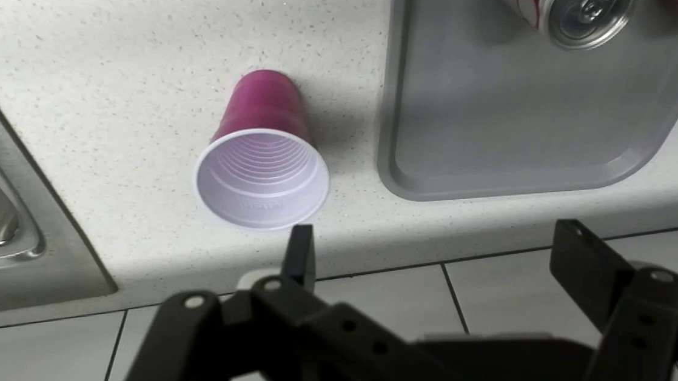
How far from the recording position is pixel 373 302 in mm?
543

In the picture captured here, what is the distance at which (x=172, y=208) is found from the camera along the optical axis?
18.28 inches

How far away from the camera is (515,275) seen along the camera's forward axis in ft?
1.83

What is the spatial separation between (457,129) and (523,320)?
249 millimetres

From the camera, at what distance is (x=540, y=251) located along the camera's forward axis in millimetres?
579

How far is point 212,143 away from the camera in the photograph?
277mm

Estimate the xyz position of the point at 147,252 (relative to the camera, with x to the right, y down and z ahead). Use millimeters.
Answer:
(-215, 70, 504)

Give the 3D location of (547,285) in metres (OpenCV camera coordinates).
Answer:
(0.259, 0.119, 0.545)

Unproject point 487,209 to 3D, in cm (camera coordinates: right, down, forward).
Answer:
(17.6, 2.2, 51.9)

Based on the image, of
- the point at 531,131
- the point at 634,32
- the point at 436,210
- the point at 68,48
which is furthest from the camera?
the point at 436,210

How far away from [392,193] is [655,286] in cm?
36.0

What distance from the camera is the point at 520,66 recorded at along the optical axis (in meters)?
0.40

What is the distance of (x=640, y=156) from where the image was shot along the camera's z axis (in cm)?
47.4

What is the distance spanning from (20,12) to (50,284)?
322 millimetres

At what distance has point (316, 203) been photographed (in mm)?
332

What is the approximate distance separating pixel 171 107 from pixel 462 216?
1.106 ft

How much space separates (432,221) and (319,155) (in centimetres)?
26.9

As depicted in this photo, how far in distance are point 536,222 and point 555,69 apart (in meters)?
0.21

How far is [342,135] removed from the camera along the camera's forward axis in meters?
0.43

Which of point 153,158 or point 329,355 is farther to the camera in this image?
point 153,158

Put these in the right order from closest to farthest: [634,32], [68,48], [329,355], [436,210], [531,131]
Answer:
[329,355] < [68,48] < [634,32] < [531,131] < [436,210]

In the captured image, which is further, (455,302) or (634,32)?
(455,302)

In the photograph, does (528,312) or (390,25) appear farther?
(528,312)
